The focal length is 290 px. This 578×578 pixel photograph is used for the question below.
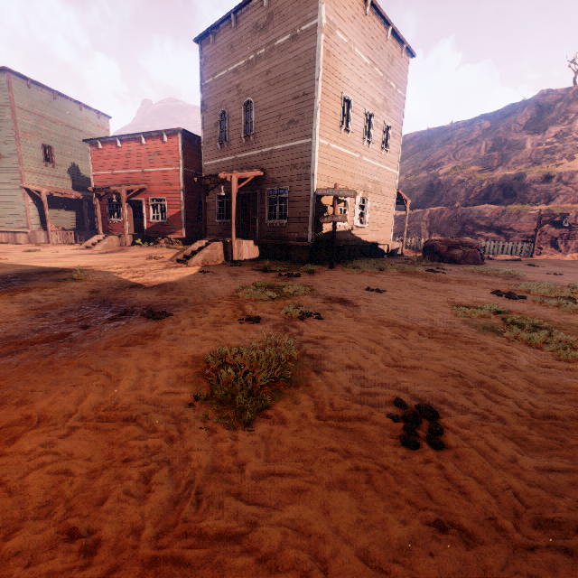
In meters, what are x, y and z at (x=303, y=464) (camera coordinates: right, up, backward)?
(0.10, -1.24, -2.03)

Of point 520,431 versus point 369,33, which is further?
point 369,33

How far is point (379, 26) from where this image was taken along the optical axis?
1323 centimetres

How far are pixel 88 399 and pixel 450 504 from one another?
2.98m

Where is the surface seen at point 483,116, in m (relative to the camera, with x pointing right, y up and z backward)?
(31.50, 27.85, -46.78)

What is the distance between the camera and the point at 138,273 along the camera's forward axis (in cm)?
940

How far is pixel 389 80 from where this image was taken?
14.6m

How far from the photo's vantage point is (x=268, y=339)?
156 inches

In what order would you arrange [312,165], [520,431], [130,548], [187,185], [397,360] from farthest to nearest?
[187,185] > [312,165] > [397,360] > [520,431] > [130,548]

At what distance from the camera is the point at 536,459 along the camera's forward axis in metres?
2.16

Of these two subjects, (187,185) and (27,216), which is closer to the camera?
(187,185)

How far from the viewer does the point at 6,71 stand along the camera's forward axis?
730 inches

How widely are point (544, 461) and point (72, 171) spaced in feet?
100

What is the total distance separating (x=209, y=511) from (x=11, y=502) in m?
1.17

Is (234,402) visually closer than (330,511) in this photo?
No

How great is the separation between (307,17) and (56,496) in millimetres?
14678

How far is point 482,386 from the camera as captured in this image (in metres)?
3.18

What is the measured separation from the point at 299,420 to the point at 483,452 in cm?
143

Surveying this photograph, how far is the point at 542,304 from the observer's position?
23.1 feet

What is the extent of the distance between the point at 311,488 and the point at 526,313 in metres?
6.62

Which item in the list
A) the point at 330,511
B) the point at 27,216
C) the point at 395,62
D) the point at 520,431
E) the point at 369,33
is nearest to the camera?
the point at 330,511

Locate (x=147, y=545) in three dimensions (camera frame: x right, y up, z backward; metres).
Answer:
(-0.71, -1.30, -1.46)

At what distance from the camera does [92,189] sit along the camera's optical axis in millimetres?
17391
